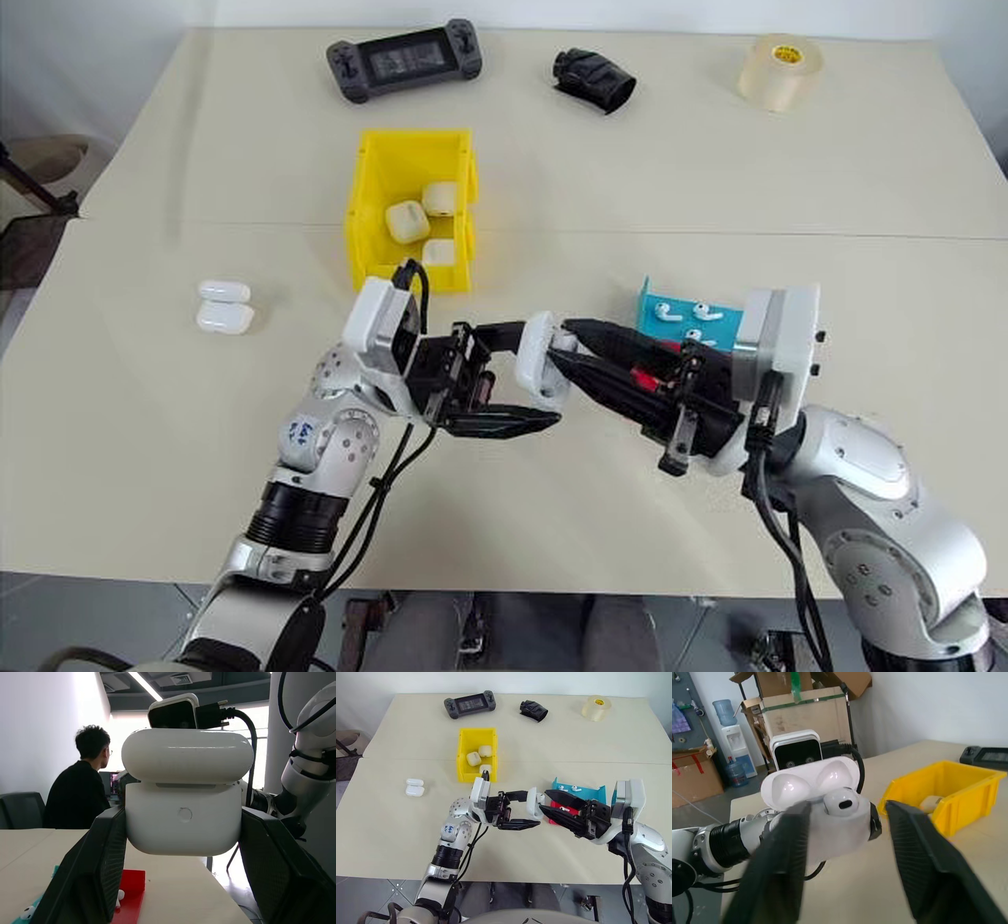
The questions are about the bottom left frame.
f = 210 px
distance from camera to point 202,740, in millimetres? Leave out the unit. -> 77
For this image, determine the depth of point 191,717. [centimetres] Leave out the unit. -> 18.6
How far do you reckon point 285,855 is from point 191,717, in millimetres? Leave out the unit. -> 155
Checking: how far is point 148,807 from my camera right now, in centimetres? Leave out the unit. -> 8.7
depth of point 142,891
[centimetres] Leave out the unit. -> 34.9
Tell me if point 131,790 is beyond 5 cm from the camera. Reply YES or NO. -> YES.
